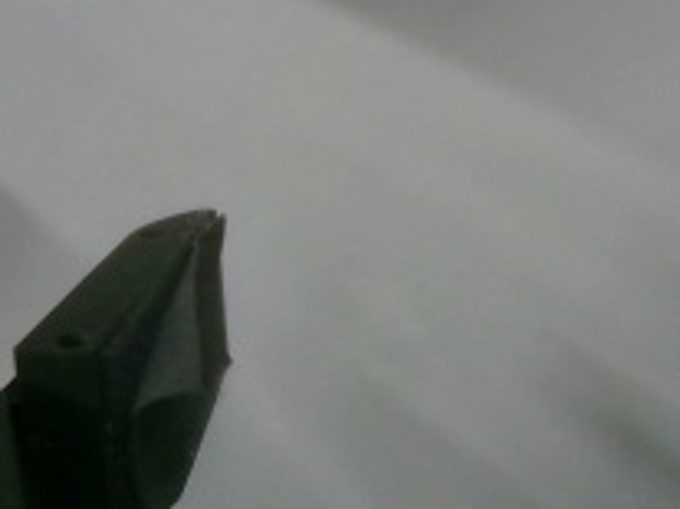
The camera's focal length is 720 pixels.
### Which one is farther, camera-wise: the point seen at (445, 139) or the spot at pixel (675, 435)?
The point seen at (445, 139)

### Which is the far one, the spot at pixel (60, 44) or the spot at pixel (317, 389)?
The spot at pixel (60, 44)

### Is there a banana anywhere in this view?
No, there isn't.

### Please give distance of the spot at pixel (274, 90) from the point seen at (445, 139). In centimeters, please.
Roughly 4.3 cm

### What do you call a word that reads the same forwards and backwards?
A palindrome

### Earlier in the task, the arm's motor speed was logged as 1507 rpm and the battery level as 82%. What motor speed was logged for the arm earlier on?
The arm's motor speed was logged as 1507 rpm.

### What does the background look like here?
A plain, blurry, pale grey surface

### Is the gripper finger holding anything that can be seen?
No, nothing can be seen held by the gripper finger.

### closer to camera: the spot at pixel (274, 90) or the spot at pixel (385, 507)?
The spot at pixel (385, 507)

